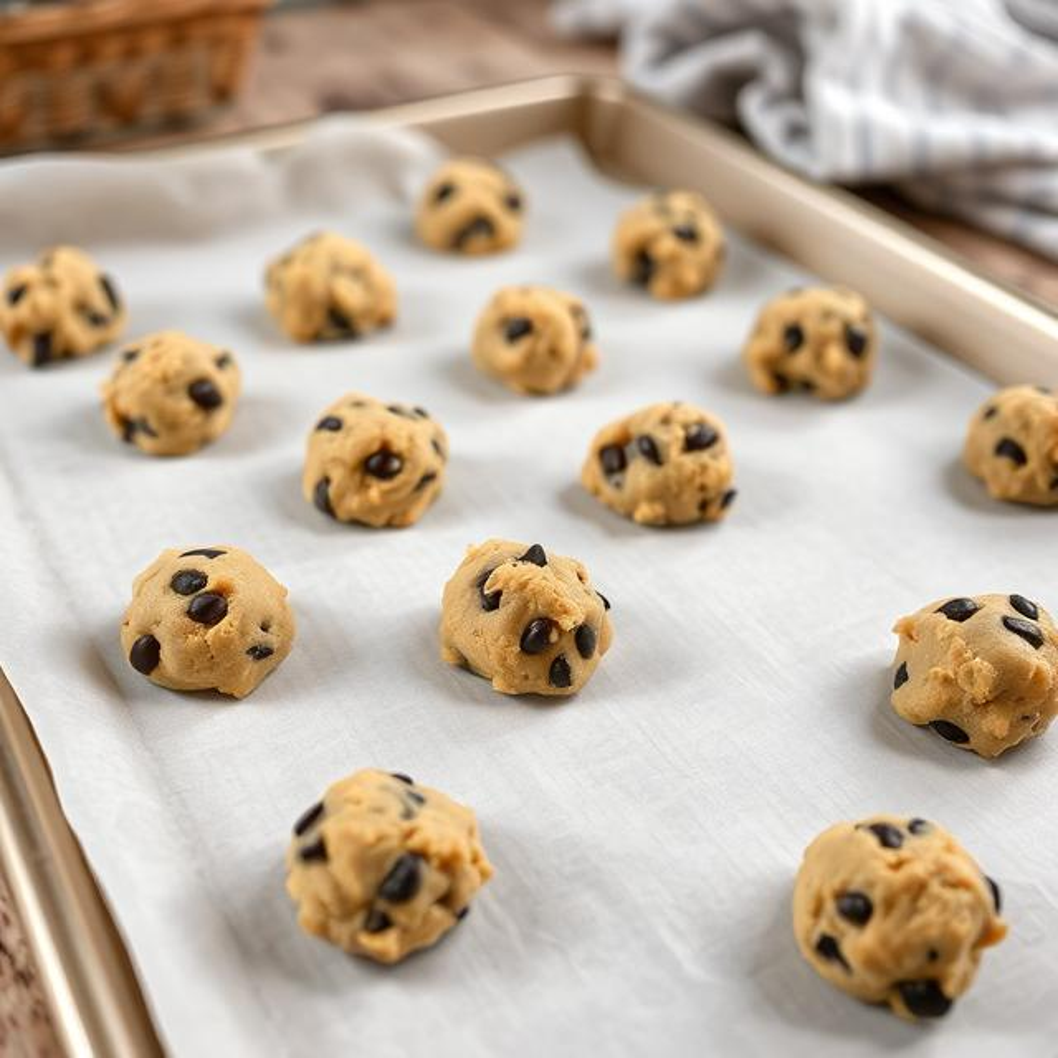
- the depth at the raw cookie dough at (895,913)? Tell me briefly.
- That's 41.6 centimetres.
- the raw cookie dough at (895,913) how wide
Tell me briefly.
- Maybe 4.0 centimetres.
